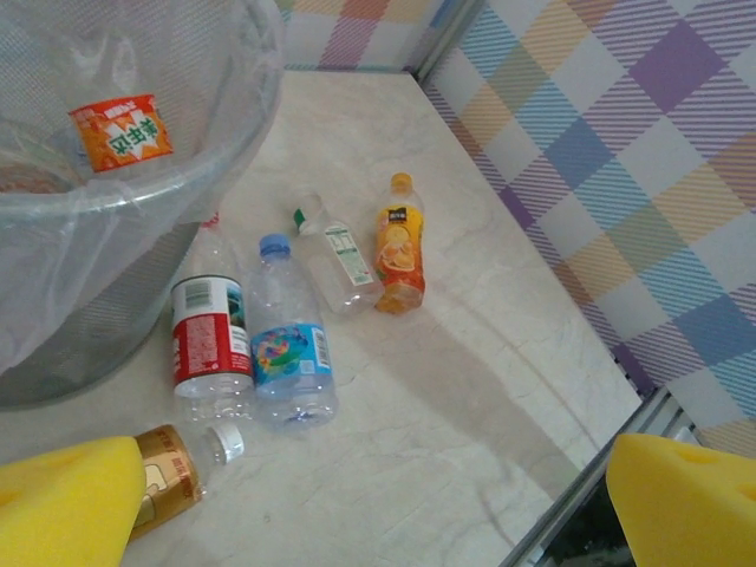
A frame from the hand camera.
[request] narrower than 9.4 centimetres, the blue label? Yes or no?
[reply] Yes.
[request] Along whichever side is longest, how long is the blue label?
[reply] 6.5 centimetres.
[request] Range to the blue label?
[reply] 40.2 centimetres.
